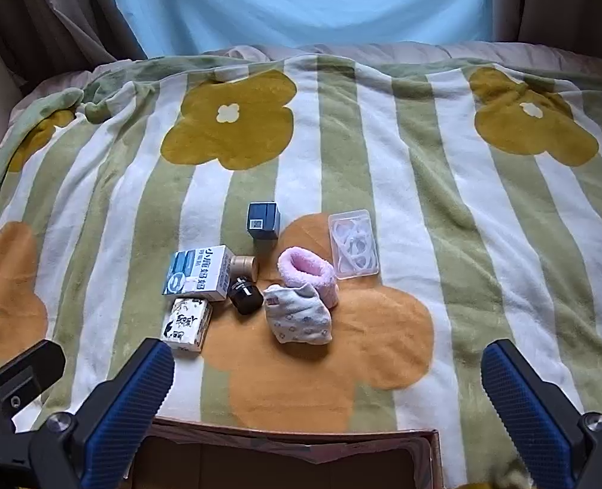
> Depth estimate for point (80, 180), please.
around 54.6 centimeters
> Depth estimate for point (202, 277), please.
around 43.8 centimeters
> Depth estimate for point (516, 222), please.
around 43.5 centimeters
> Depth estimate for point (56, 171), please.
around 52.8 centimeters
